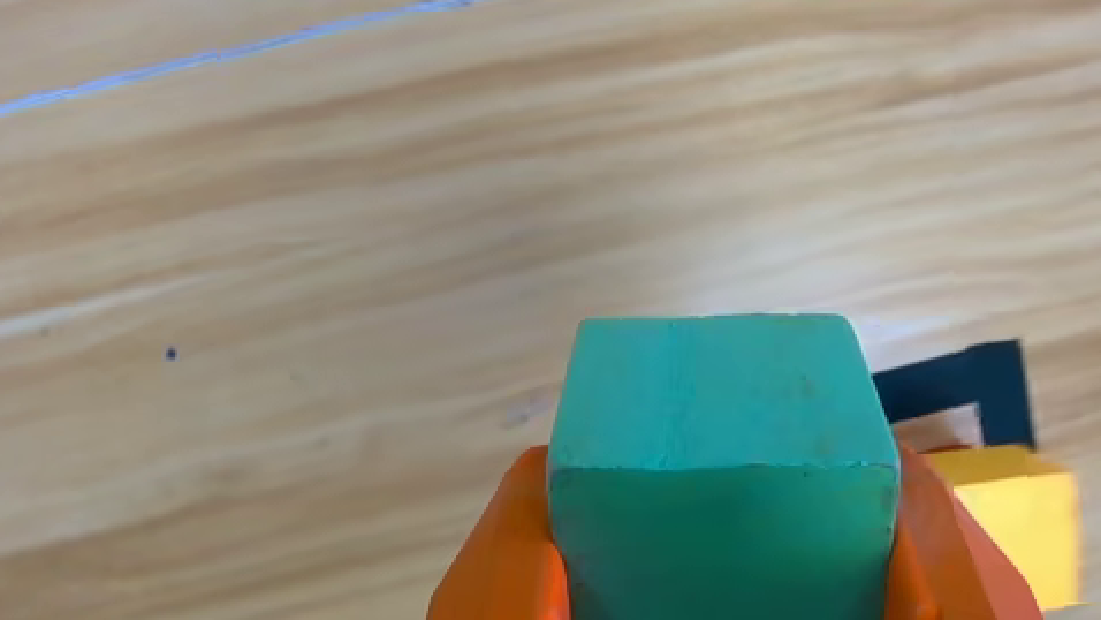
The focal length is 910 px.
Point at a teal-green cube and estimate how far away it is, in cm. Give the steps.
Pixel: (722, 480)
Edges: (551, 513), (897, 506)
Apparent size = √((897 - 551)² + (513 - 506)²) = 346 px
Real size ≈ 4.4 cm
Depth = focal length × real size / apparent size = 910 × 4.4 / 346 = 11.6 cm
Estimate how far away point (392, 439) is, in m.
0.320
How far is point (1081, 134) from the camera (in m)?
0.312
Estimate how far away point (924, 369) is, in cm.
32.4
